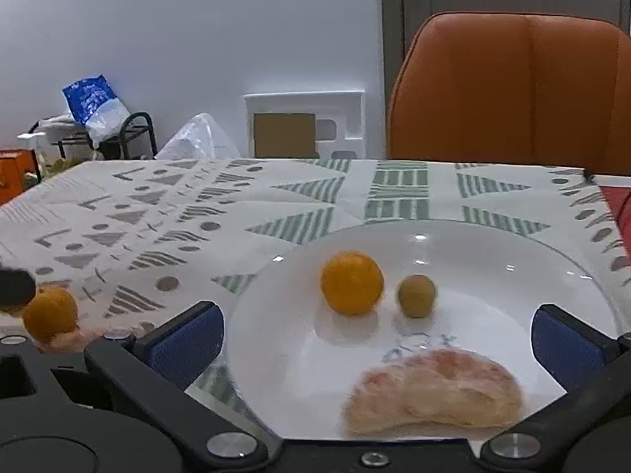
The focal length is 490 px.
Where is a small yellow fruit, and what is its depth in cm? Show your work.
Position in the image: (417, 293)
Edges: (417, 274), (417, 318)
Apparent span = 318 − 274 = 44 px
Real span ≈ 2.7 cm
Distance from the camera = focal length × real span / apparent span = 490 × 2.7 / 44 = 30.1 cm
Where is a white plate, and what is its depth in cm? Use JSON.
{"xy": [298, 357], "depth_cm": 25.4}
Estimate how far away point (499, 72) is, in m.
0.74
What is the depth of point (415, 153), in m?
0.70
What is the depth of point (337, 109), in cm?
174.9
